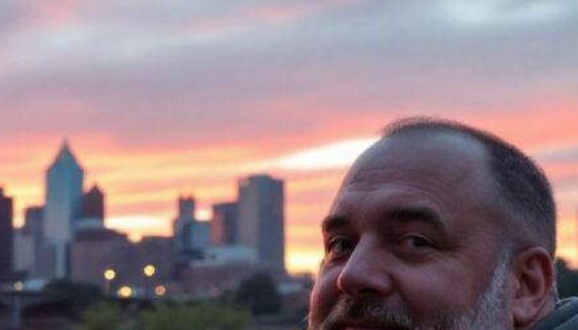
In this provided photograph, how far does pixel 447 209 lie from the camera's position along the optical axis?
1582 millimetres

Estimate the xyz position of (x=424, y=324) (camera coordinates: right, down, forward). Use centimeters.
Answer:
(17, 20, 155)

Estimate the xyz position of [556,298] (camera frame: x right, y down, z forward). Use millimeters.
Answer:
(368, 185, 1688)

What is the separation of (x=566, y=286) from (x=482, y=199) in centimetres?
810

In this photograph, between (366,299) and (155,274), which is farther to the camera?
(155,274)

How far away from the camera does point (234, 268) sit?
37.6 meters

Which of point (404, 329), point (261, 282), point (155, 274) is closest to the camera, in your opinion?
point (404, 329)

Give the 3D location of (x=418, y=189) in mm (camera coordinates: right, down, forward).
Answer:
(170, 33, 1605)

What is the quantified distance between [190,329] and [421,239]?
12.5 metres

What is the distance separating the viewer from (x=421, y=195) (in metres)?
1.59

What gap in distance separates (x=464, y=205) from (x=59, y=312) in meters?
35.4

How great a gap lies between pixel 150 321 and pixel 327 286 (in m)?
12.7

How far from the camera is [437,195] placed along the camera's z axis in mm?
1593

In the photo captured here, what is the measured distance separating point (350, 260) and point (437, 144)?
20cm

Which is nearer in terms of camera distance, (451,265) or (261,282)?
(451,265)

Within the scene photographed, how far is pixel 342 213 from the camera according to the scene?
1658mm

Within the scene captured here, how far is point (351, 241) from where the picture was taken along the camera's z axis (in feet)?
5.52

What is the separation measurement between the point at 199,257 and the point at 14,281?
7.82m

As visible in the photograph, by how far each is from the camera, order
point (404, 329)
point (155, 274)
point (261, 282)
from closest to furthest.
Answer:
point (404, 329), point (261, 282), point (155, 274)

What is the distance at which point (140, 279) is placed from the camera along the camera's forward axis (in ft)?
116

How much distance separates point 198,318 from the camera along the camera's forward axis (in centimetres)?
1424

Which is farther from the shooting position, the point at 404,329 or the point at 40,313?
the point at 40,313

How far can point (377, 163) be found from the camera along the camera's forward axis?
168 cm
